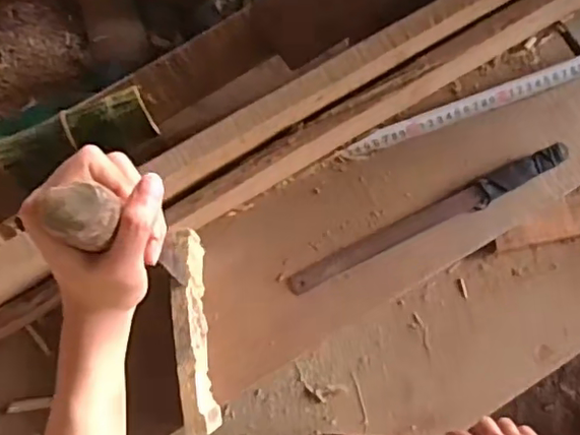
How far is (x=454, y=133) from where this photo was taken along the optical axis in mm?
584

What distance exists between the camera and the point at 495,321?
62.7 centimetres

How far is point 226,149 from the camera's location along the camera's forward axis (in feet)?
1.70

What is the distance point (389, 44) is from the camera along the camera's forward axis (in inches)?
20.72

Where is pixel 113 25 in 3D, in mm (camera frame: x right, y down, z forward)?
(-383, -422, 1404)

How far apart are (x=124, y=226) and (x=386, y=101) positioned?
337 mm

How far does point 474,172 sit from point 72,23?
1172 millimetres

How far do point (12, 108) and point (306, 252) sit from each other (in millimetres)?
1046

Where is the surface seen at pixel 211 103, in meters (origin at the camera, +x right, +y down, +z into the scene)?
(-0.084, -0.127, 0.690)

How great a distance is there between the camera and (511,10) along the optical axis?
1.832 feet

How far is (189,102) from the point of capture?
2.247 ft

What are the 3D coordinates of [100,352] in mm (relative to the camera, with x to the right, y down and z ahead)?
(-104, 77, 338)

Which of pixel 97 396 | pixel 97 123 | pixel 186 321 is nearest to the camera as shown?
pixel 97 396

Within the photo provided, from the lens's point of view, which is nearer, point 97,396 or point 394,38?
point 97,396

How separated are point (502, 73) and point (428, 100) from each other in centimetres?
8.8

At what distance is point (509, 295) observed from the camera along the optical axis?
630 millimetres

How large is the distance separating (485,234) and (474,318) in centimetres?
11.7

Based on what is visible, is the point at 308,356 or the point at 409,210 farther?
the point at 308,356

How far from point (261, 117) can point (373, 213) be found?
14.8cm

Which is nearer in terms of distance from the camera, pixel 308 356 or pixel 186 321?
pixel 186 321

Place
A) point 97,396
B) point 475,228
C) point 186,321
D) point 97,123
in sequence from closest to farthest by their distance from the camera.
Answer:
point 97,396 < point 186,321 < point 475,228 < point 97,123

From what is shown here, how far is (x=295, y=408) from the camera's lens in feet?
2.06

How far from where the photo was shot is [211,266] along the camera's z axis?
1.899 ft
